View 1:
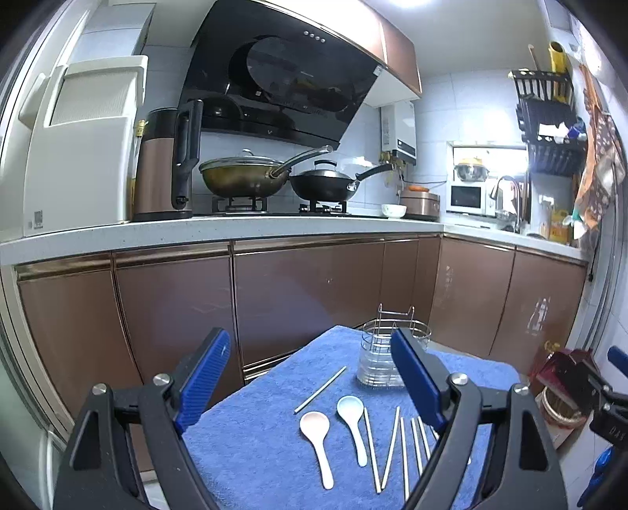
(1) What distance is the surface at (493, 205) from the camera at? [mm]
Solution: Looks like 1314 mm.
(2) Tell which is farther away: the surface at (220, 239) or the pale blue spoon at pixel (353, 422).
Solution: The surface at (220, 239) is the more distant one.
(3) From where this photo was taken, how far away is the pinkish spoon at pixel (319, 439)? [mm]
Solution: The pinkish spoon at pixel (319, 439) sits about 318 mm away.
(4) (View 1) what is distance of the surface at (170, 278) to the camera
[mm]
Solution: Maybe 429 mm.
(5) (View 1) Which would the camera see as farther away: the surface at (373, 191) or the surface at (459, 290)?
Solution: It's the surface at (373, 191).
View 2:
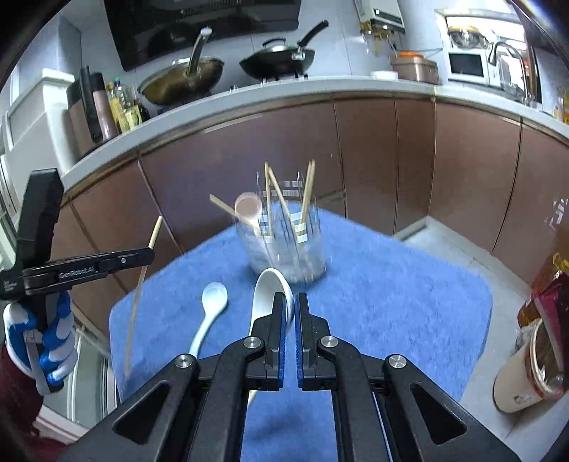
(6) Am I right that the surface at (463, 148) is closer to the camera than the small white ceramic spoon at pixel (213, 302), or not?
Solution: No
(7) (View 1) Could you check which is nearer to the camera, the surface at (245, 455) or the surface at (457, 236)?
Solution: The surface at (245, 455) is closest.
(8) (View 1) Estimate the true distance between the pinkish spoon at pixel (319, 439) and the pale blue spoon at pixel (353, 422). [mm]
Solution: 77 mm
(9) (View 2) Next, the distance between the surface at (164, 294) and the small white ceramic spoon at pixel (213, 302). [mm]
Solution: I'd say 148 mm.
